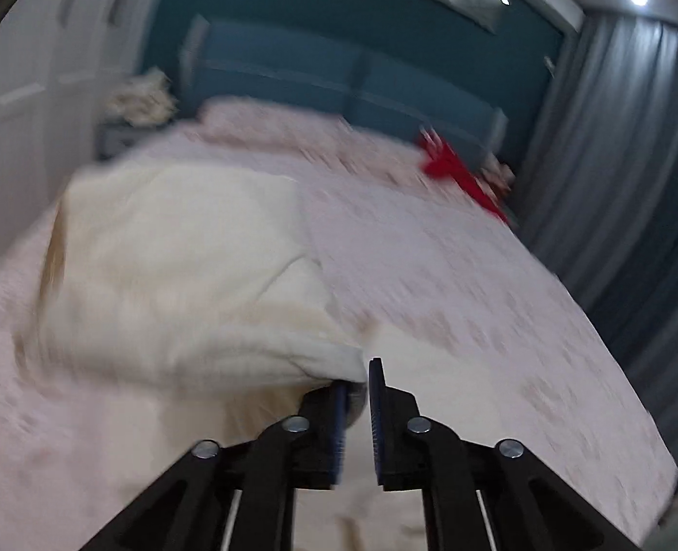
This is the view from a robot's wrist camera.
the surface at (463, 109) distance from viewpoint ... 1537 mm.
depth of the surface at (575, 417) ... 439 mm.
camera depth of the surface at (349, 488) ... 259 mm.
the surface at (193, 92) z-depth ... 1230 mm.
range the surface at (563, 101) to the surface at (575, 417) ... 2147 mm.
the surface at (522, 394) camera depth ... 464 mm.
